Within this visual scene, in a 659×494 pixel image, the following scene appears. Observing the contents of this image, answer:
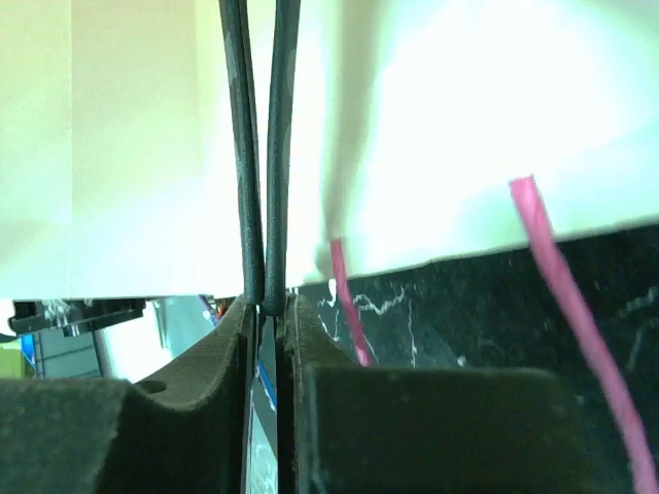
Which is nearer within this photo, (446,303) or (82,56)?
(446,303)

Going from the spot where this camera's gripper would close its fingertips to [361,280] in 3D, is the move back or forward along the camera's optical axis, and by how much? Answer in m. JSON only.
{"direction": "forward", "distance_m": 0.035}

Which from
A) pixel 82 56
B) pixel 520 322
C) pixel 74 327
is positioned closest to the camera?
pixel 520 322

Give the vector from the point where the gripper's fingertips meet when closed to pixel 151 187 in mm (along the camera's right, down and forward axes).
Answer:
(-55, -44, 36)

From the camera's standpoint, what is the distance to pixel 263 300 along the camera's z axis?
13.1 centimetres

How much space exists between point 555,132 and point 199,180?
13.9 centimetres

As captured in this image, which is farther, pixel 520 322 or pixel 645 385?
pixel 520 322

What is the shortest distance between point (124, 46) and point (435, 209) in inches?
5.51

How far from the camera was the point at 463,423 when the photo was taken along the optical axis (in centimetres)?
3.3

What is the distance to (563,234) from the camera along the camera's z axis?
0.105 metres

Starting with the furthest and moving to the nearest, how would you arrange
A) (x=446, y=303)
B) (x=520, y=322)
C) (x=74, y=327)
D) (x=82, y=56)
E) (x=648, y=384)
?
(x=74, y=327), (x=82, y=56), (x=446, y=303), (x=520, y=322), (x=648, y=384)

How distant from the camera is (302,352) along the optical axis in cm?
9.0

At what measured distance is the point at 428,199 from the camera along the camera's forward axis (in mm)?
136

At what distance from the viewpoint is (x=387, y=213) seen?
150 mm

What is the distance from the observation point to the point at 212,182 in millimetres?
191

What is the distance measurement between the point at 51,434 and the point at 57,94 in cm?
17.4

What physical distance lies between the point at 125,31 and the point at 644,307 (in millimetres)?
194

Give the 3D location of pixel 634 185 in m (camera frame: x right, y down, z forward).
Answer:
(0.059, -0.012, 0.090)

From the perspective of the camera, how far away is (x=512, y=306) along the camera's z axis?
0.398ft

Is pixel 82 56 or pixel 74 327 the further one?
pixel 74 327

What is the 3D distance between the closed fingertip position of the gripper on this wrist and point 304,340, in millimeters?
53

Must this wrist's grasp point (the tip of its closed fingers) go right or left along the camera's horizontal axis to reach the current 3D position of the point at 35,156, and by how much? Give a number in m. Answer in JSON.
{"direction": "left", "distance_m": 0.090}

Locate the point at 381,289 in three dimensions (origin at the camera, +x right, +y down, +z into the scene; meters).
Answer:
(0.019, 0.016, 0.172)

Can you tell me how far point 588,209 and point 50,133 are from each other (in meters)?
0.176

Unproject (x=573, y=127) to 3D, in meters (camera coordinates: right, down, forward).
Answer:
(0.051, -0.025, 0.098)

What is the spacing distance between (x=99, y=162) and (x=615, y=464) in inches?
7.48

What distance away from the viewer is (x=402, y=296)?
0.162 metres
